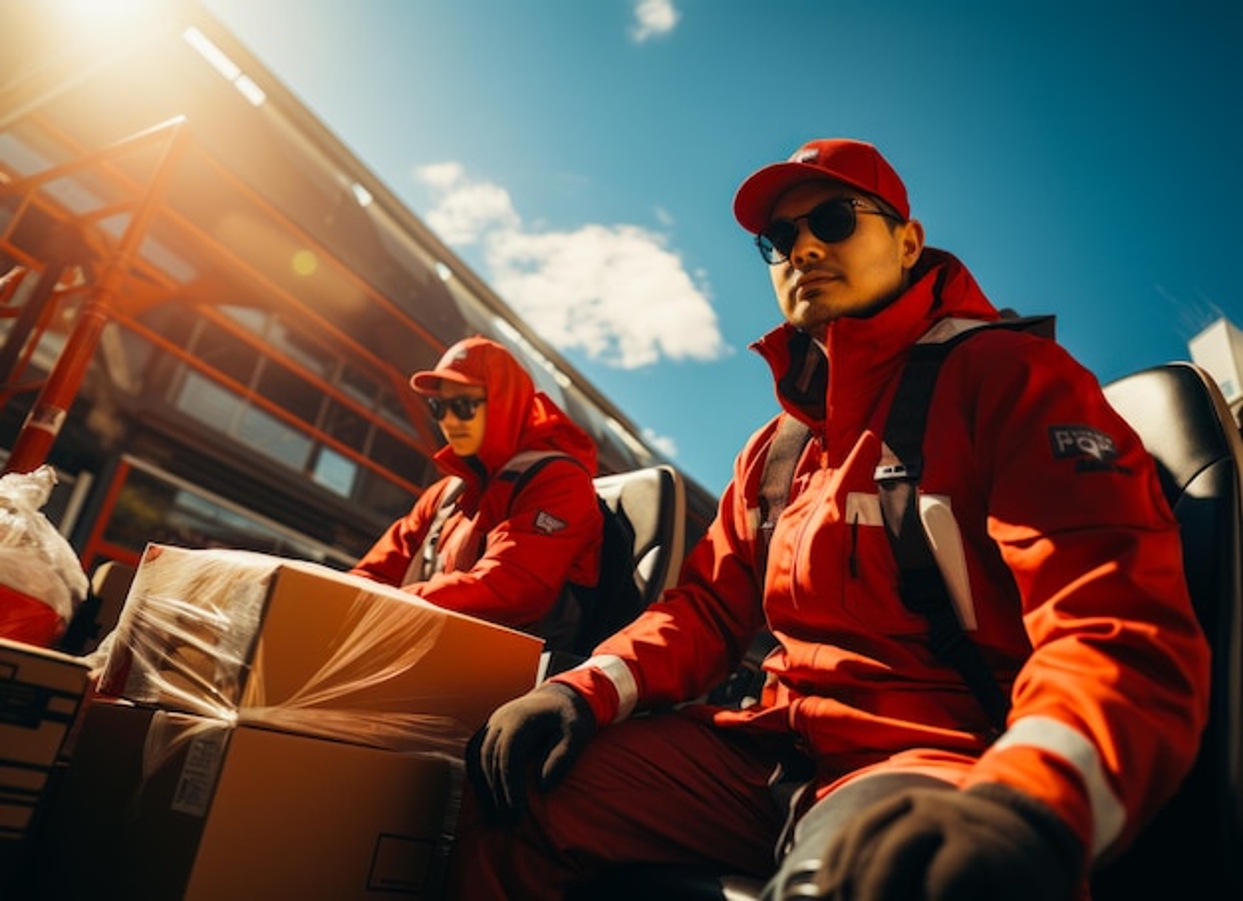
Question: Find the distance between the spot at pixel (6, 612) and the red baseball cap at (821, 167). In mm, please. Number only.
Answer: 1303

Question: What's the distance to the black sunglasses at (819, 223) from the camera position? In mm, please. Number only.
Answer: 1195

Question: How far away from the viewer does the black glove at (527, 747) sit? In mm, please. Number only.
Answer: 920

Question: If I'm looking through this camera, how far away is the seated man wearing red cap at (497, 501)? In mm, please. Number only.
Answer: 2008

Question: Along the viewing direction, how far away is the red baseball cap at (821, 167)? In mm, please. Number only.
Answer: 1194

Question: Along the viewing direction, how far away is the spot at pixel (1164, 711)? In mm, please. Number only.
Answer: 668

